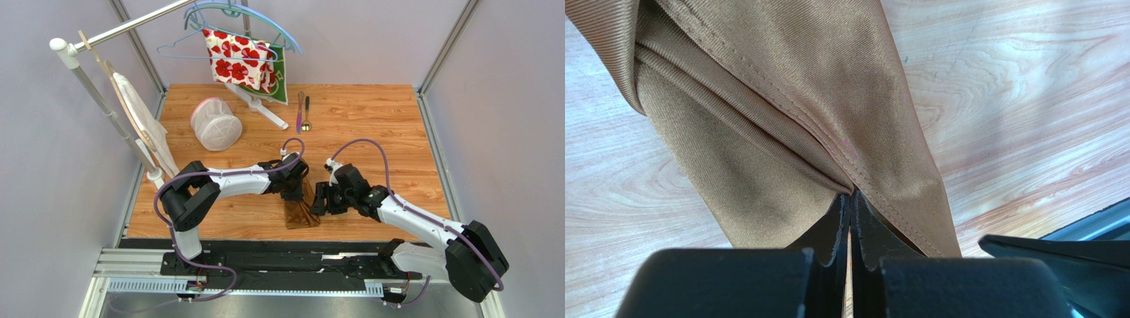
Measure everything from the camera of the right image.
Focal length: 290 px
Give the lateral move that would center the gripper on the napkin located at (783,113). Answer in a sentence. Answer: To line the gripper up with the napkin located at (783,113), it needs to move 29mm left.
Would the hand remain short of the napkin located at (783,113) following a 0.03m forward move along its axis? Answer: no
